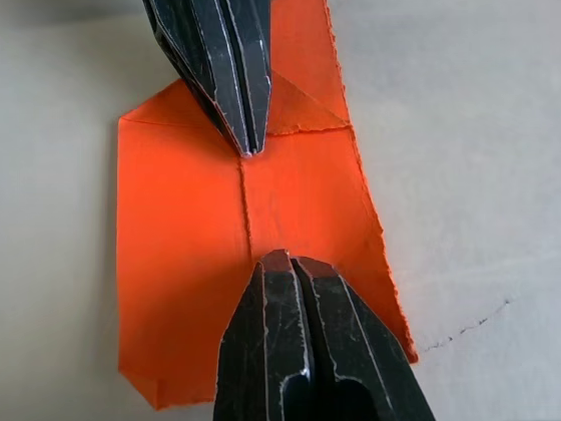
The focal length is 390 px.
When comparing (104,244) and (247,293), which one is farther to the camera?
(104,244)

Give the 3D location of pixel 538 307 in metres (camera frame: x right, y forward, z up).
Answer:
(0.074, 0.113, -0.028)

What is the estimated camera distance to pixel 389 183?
121 millimetres

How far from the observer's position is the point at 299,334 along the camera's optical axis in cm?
6.5

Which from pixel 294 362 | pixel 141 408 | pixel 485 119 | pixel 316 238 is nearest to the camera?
pixel 294 362

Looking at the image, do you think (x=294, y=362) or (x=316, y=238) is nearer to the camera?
(x=294, y=362)

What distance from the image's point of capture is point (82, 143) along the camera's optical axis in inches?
4.36

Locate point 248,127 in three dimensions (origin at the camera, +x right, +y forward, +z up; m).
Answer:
(-0.009, 0.112, 0.024)

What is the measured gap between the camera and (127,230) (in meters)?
0.103

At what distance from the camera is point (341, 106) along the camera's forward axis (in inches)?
5.07

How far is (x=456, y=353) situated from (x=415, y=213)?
0.132 feet

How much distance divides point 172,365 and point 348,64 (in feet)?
0.359

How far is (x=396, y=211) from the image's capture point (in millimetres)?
117

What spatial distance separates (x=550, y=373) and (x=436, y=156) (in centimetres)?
6.9

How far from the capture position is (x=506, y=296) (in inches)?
4.45

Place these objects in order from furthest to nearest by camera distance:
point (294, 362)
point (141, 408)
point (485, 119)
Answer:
point (485, 119) → point (141, 408) → point (294, 362)

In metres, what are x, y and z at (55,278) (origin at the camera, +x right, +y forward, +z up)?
(-0.057, 0.096, -0.017)

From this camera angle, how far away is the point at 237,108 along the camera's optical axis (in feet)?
0.356

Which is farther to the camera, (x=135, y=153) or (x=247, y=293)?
(x=135, y=153)

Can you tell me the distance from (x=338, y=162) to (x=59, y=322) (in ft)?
0.285

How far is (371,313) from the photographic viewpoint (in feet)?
0.236

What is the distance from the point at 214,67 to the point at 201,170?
28 mm
